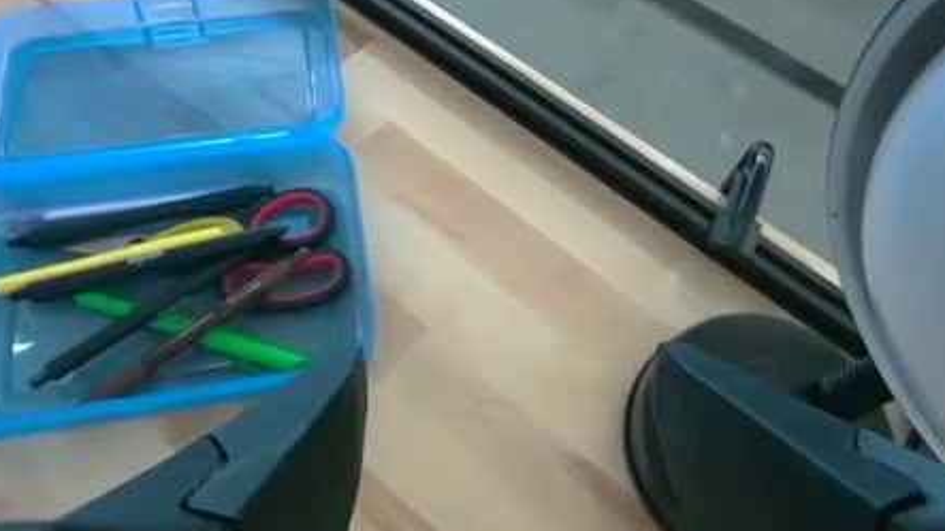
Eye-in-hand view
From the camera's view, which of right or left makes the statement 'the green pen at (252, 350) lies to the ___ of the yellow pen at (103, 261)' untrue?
left
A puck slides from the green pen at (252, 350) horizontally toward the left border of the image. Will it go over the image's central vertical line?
no
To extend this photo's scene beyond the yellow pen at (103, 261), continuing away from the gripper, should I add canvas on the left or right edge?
left
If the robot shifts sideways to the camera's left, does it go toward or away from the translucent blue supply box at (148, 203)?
toward
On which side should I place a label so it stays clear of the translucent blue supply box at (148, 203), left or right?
right
